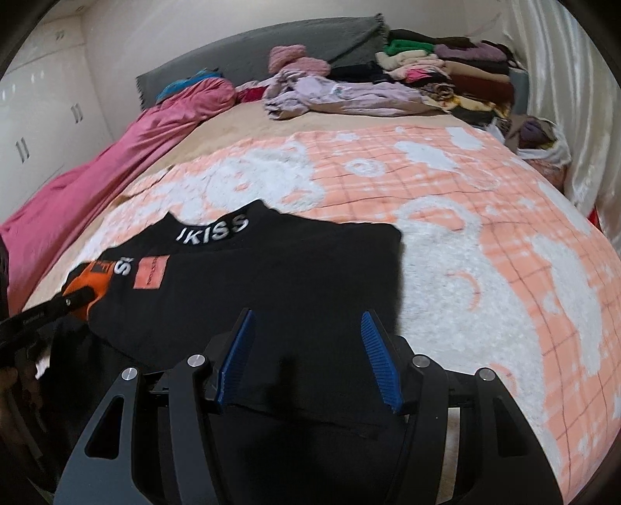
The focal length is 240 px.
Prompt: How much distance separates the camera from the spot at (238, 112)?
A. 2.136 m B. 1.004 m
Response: B. 1.004 m

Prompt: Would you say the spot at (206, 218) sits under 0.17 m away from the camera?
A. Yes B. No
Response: B. No

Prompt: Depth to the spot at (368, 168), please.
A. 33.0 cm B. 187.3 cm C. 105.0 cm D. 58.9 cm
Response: A. 33.0 cm

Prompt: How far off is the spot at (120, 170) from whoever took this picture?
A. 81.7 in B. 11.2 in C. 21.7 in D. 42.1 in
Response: C. 21.7 in

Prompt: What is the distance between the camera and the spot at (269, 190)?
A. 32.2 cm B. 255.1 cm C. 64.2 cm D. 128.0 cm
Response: A. 32.2 cm

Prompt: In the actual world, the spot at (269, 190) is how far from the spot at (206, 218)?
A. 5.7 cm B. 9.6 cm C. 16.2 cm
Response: B. 9.6 cm

